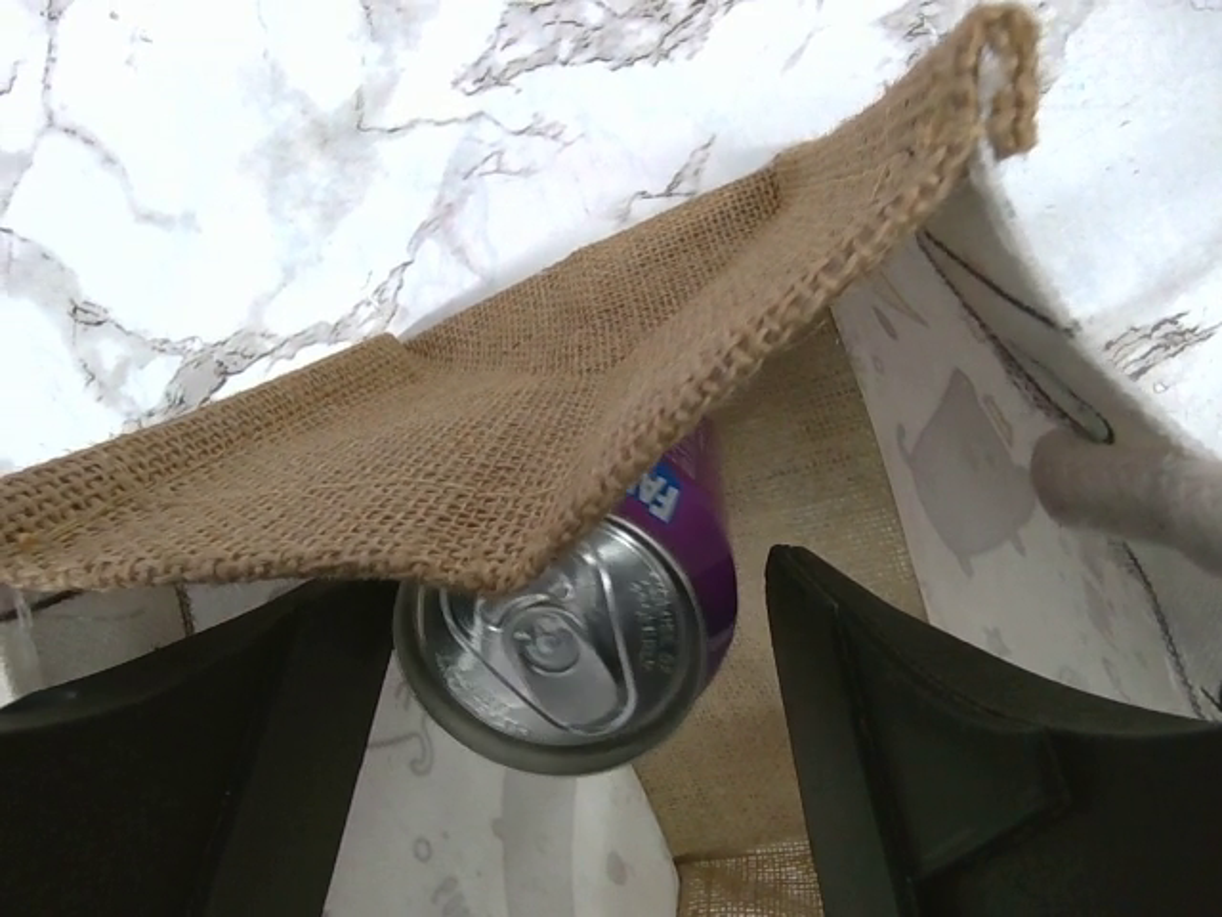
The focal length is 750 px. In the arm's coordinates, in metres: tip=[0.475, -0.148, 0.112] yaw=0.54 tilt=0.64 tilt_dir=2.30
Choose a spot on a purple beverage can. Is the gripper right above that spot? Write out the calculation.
Purple beverage can: pixel (569, 673)
Going straight down, the gripper lands at: (581, 561)
Gap right in the picture ≈ 0.004 m
Gap up in the picture ≈ -0.006 m
Picture right, in the arm's axes = (cos(yaw), sin(yaw)) = (cos(0.54), sin(0.54)) = (0.858, 0.514)
Picture up, in the arm's axes = (-sin(yaw), cos(yaw)) = (-0.514, 0.858)
Move = gap right × picture right + gap up × picture up = 0.004 × (0.858, 0.514) + (-0.006) × (-0.514, 0.858) = (0.007, -0.003) m
New position = tip + move = (0.475, -0.148) + (0.007, -0.003) = (0.482, -0.151) m
Length of the move = √(0.007² + (-0.003)²) = 0.008 m
Lined up (within 0.02 m)? 0.008 < 0.02, so yes
